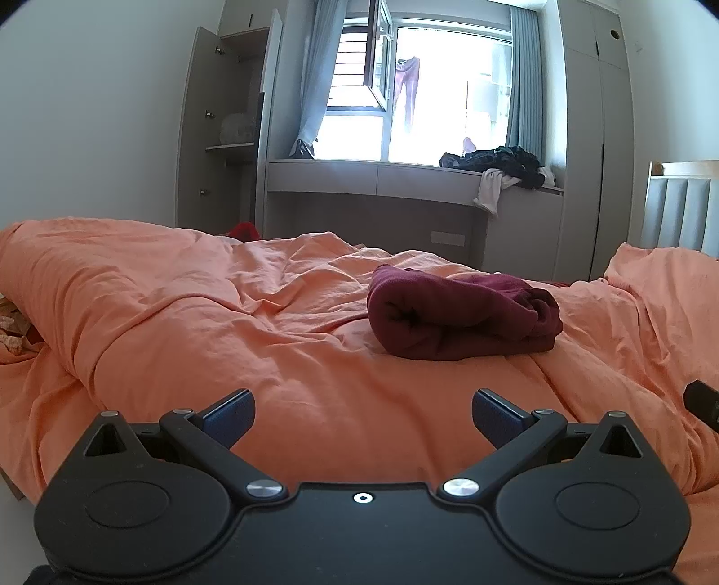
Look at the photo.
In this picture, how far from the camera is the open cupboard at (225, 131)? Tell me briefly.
The estimated depth of the open cupboard at (225, 131) from the camera is 1981 millimeters.

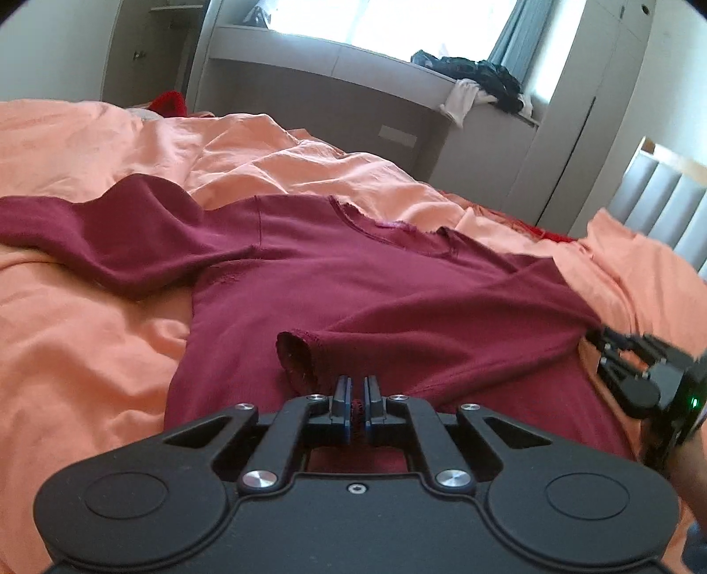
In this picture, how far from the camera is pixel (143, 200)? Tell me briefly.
The estimated depth of pixel (143, 200) from the camera is 248 millimeters.

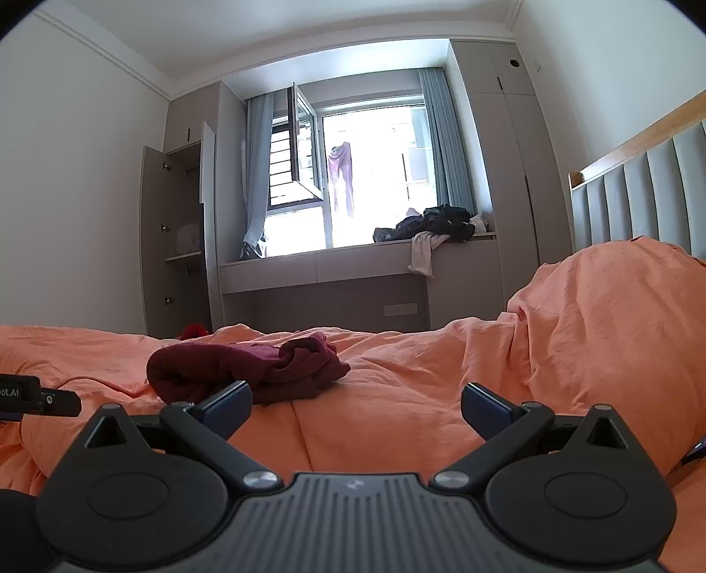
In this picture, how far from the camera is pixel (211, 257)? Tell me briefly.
The estimated depth of pixel (211, 257) from the camera is 1994 millimeters.

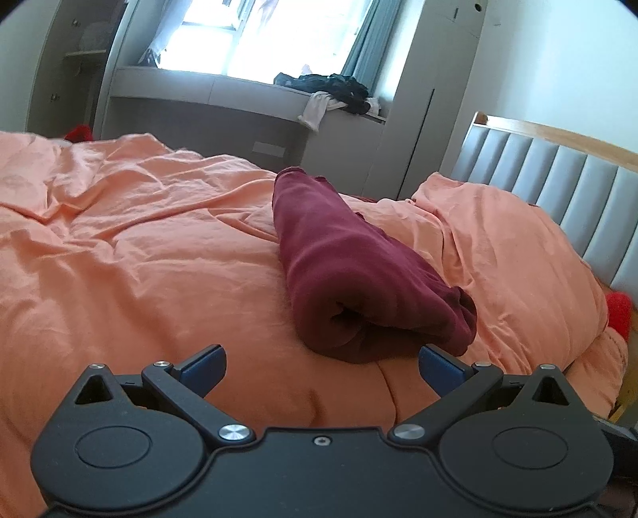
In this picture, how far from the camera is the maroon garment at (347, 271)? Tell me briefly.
The estimated depth of the maroon garment at (347, 271) from the camera is 183 millimeters.

